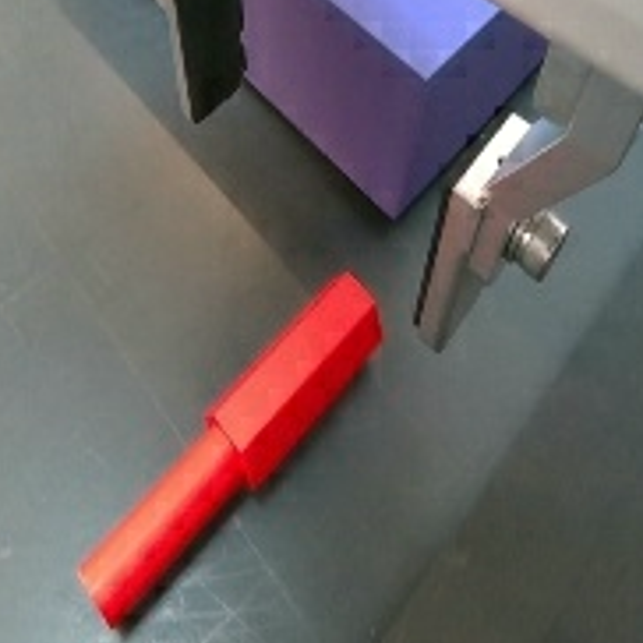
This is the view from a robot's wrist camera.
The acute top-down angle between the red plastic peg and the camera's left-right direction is 45°.
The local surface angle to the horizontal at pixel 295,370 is 1°.
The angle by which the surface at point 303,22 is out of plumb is 1°.
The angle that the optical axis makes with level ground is 58°.
